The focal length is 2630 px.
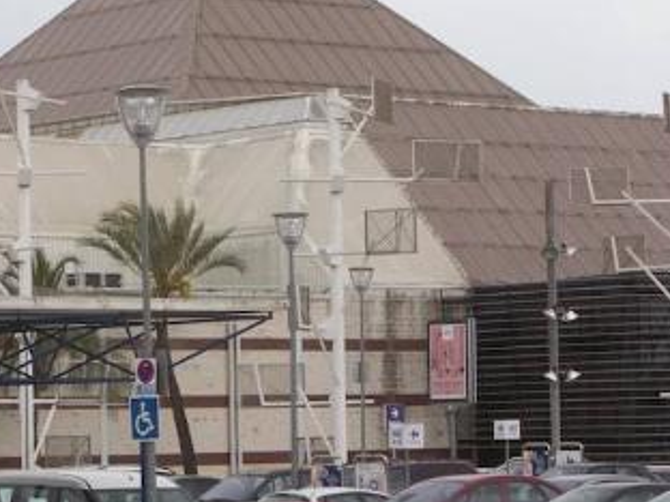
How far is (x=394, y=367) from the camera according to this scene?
7919 centimetres

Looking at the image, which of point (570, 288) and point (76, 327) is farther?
point (570, 288)

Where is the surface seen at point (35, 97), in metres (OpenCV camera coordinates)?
(-6.88, -3.53, 60.10)

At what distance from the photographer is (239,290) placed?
2985 inches

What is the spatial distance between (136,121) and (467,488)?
40.3 ft

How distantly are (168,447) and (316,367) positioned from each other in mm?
6089

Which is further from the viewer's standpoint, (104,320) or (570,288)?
(570,288)

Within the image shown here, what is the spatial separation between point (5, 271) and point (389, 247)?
1059cm

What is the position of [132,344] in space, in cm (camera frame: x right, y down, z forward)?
(-264, 122, 3416)

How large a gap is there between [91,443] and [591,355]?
15.3m

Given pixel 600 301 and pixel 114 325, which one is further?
pixel 600 301

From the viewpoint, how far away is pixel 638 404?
250 feet

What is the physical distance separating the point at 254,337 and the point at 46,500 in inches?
1721

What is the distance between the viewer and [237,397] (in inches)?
2910

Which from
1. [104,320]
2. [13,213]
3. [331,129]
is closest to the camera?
[104,320]

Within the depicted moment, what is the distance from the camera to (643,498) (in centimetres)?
3829

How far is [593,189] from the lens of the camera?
7910 cm

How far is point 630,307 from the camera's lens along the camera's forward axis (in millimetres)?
76799

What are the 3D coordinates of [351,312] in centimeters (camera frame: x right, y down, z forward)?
(48, 184, 7902)

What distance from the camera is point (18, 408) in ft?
230

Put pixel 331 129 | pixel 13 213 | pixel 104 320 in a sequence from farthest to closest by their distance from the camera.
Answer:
pixel 13 213
pixel 331 129
pixel 104 320

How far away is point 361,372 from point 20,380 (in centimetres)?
3677

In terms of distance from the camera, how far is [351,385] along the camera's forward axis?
78691 millimetres
